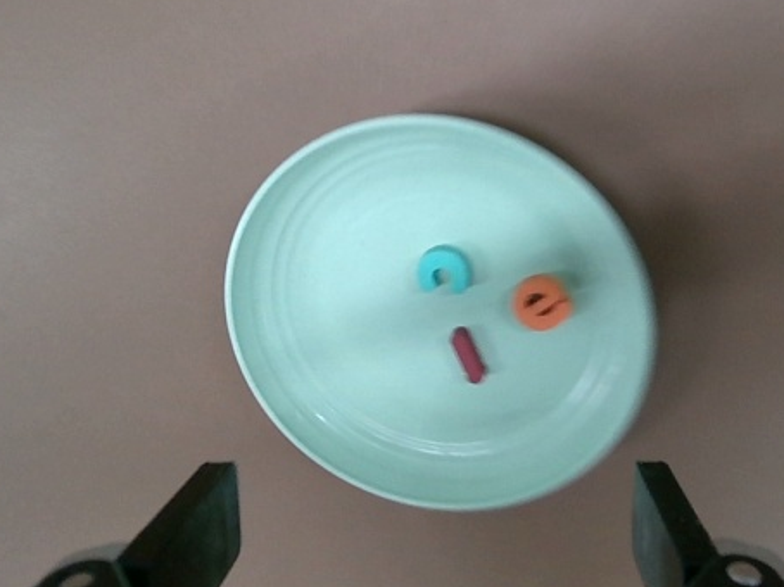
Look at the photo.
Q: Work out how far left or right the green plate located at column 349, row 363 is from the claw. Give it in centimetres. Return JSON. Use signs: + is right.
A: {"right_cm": -5.5}
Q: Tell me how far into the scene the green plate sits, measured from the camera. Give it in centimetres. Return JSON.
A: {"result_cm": 33.1}
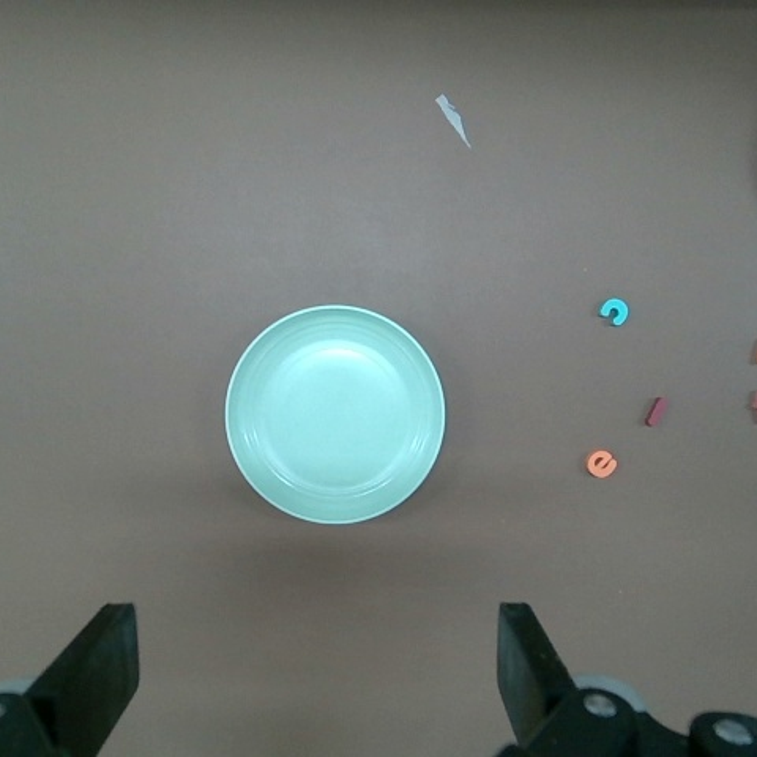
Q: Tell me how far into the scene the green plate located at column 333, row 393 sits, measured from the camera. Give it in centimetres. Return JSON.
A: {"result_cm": 56.4}
